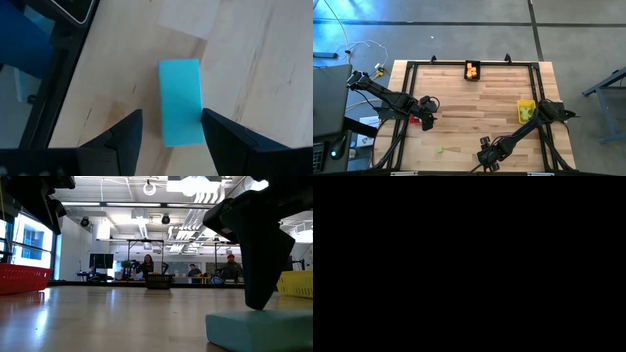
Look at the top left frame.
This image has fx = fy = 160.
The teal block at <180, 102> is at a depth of 11.0 cm.
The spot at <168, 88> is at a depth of 11.1 cm.
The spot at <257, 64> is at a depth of 12.7 cm.
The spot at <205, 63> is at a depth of 12.7 cm.
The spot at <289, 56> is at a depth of 12.7 cm.
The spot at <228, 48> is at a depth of 12.7 cm.
